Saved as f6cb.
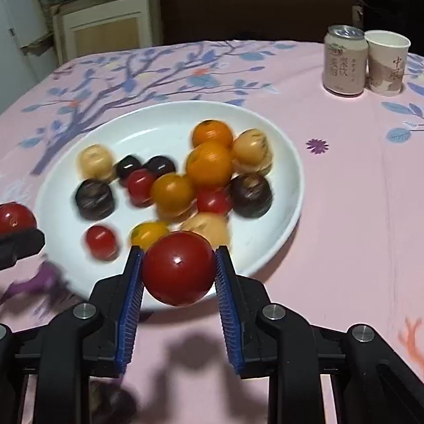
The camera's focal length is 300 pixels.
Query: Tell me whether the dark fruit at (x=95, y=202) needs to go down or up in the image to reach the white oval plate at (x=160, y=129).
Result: up
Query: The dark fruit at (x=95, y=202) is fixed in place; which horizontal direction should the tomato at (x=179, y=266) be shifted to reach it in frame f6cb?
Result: left
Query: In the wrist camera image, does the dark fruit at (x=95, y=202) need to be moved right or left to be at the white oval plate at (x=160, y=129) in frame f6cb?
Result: right
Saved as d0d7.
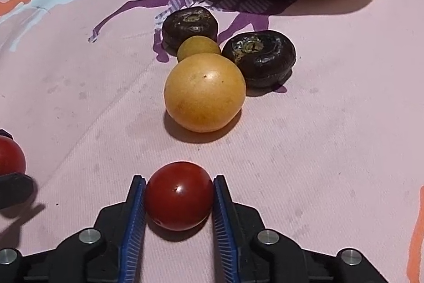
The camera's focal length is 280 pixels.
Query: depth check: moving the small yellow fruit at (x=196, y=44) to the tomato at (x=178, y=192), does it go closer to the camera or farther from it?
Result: closer
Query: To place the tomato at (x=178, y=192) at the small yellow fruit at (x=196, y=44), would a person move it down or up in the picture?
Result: up
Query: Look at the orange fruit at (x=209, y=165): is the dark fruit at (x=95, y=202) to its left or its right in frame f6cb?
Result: left
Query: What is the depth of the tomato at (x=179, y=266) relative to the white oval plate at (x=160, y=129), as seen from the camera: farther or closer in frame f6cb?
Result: closer
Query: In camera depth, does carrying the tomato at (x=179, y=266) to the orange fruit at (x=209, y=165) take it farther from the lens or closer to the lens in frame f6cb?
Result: farther
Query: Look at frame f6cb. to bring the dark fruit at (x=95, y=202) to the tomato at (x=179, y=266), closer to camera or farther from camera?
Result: closer
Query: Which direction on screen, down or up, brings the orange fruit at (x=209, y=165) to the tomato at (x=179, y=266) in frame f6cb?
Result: down
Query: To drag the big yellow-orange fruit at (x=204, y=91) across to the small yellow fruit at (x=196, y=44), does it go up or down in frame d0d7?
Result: up
